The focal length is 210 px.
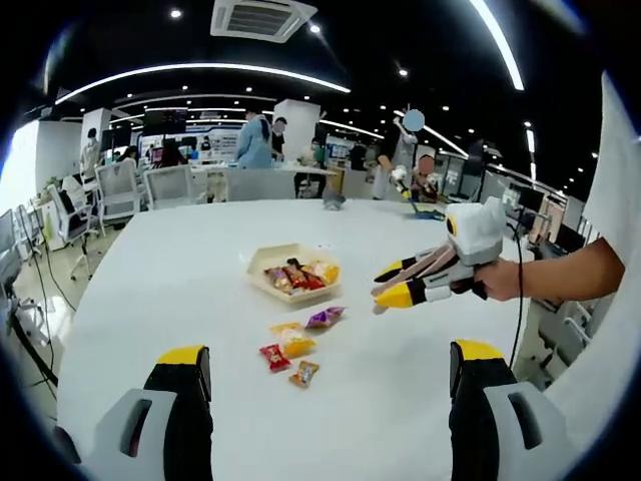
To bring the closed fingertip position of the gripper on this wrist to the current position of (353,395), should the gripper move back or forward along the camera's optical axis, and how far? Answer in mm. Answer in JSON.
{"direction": "forward", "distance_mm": 107}

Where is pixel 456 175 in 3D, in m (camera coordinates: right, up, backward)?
(3.700, 2.032, -4.974)

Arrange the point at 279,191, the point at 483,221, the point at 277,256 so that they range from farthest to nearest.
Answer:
the point at 279,191 > the point at 277,256 > the point at 483,221

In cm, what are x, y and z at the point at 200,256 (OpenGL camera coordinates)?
(-32.9, -2.3, -49.0)

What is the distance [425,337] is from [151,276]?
60.1 centimetres

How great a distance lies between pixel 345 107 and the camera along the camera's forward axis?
17.166 ft

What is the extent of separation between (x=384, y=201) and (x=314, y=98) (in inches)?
197.89

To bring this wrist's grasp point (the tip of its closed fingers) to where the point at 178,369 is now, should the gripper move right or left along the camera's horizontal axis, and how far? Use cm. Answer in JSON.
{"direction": "left", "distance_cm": 6.3}

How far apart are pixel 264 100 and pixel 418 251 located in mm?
6465

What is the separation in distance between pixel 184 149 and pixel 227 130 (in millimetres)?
1511

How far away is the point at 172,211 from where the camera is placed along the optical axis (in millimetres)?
758

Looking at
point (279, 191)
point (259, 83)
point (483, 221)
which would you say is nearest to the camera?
point (483, 221)

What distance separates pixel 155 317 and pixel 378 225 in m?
0.87

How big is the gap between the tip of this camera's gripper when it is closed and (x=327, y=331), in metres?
0.23

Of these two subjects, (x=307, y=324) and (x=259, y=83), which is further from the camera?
(x=259, y=83)

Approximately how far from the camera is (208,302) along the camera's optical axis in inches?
13.73

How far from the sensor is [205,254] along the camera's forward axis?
1.643 feet

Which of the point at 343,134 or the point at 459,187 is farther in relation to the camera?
the point at 343,134

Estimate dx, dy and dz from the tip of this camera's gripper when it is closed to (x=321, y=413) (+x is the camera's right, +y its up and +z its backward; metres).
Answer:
(-0.004, -0.153, -0.078)

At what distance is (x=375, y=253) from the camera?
2.146 ft

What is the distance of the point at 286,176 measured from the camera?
1.26m

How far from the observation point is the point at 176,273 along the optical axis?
15.89 inches

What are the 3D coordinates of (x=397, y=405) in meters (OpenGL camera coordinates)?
(0.096, -0.212, -0.216)

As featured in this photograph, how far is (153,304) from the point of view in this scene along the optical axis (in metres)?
0.30

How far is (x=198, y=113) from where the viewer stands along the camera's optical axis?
4.74 m

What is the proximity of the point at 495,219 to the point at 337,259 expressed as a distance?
17.23 inches

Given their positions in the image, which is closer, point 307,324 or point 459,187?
point 307,324
